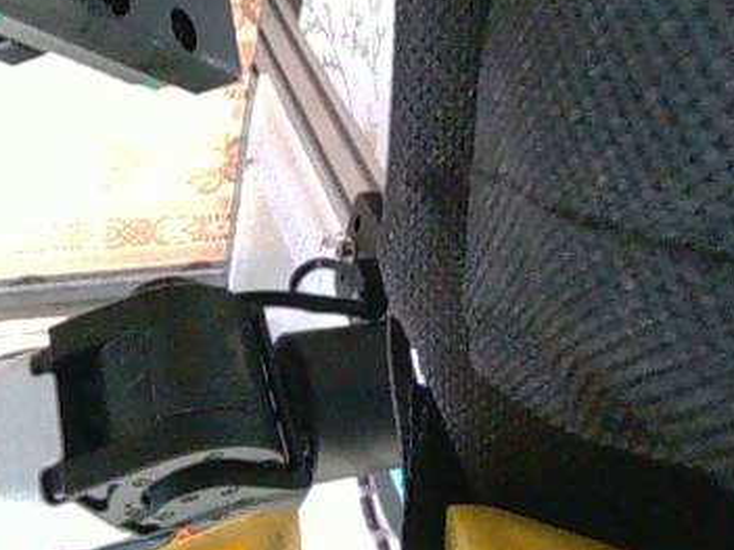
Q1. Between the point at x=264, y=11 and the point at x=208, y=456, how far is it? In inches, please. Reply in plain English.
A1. As the crow flies, the point at x=208, y=456 to the point at x=264, y=11 is 14.4 inches.

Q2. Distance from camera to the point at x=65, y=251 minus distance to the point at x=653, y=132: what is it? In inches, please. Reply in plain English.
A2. From the camera, the point at x=65, y=251 is more distant than the point at x=653, y=132 by 22.8 inches.

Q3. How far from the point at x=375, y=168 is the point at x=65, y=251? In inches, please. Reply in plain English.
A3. The segment joining the point at x=65, y=251 and the point at x=375, y=168 has a length of 13.0 inches.

